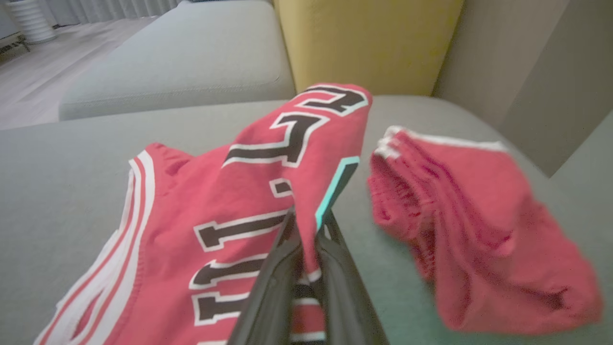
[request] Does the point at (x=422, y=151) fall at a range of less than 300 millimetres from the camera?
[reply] yep
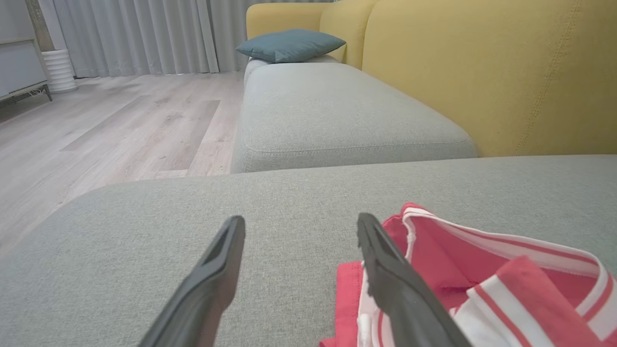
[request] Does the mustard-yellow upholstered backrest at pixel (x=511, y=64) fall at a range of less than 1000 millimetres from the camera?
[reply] yep
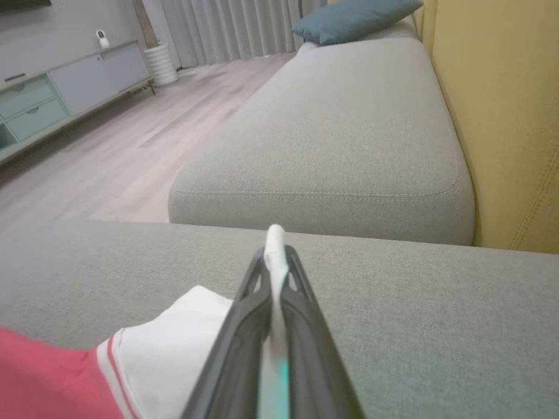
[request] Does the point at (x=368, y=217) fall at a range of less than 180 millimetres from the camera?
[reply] nope
